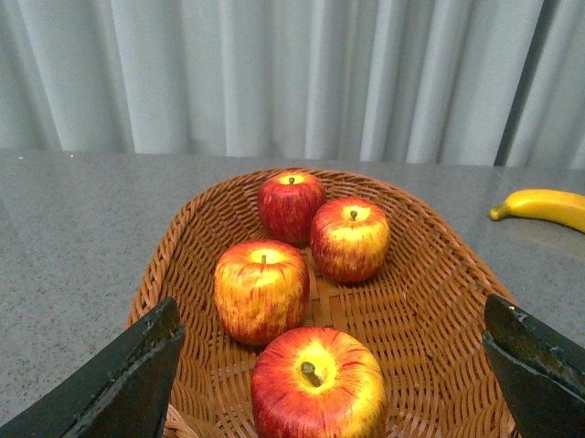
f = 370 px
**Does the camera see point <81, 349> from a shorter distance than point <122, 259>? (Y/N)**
Y.

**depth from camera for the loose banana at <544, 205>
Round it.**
Looking through the camera, the loose banana at <544, 205> is about 46 cm away.

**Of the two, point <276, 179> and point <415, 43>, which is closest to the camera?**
Out of point <276, 179> and point <415, 43>, closest to the camera is point <276, 179>.

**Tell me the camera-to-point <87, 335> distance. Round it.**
Relative to the camera, point <87, 335> sits at a depth of 29 cm.

